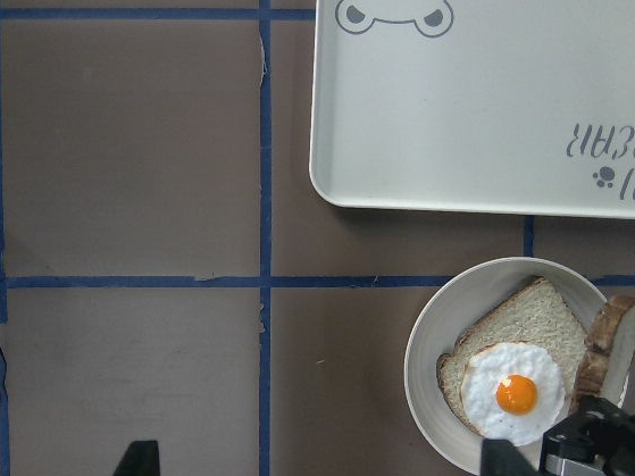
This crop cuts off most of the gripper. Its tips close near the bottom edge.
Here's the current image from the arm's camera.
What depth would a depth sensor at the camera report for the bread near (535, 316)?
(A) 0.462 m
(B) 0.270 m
A
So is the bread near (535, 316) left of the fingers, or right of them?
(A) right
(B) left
A
